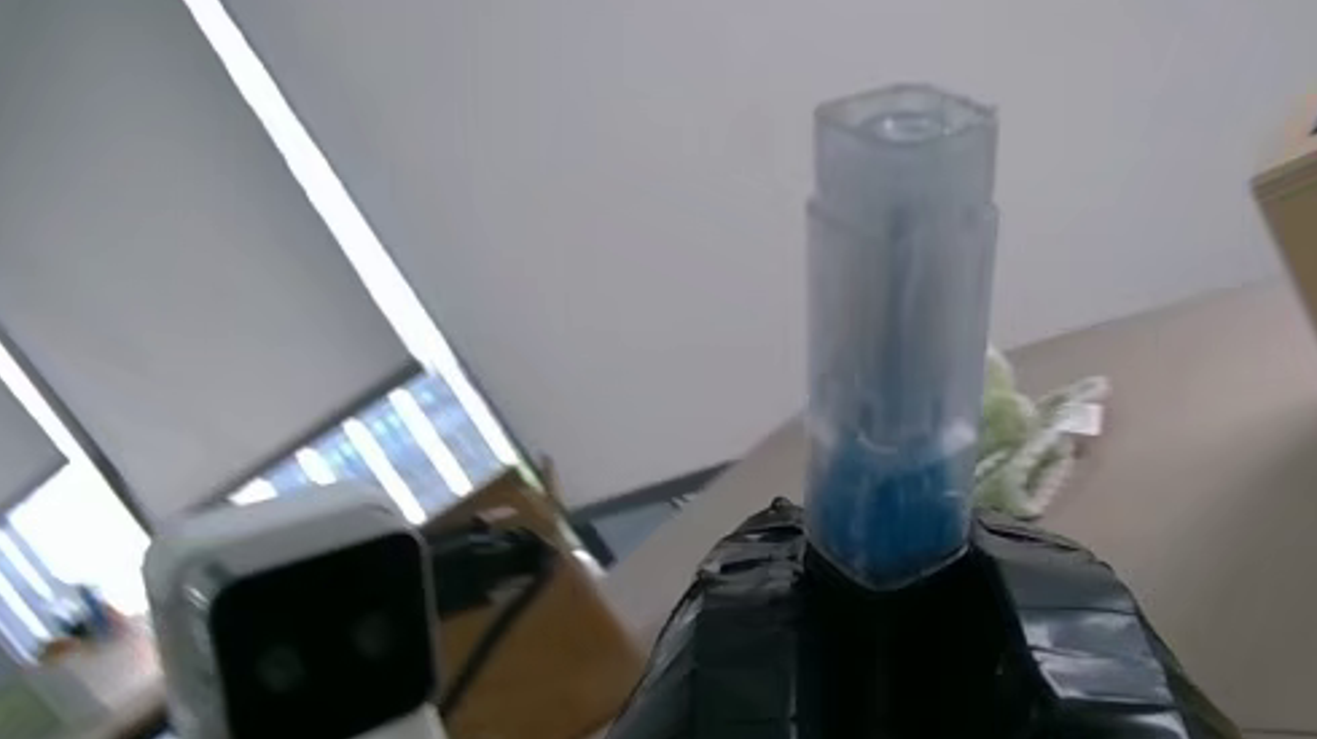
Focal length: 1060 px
The overall length of the pale blue cap works out to 34 millimeters.
A gripper closing on the pale blue cap needs an opening of about 12 millimeters.
